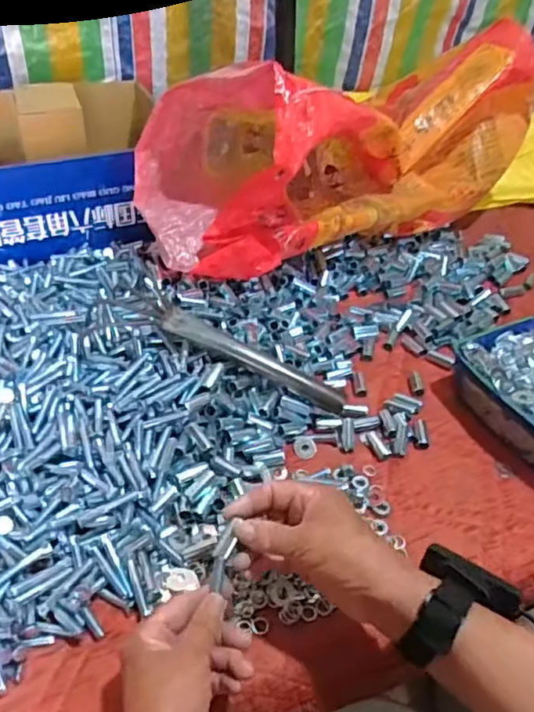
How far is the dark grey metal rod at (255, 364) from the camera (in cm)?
64.0
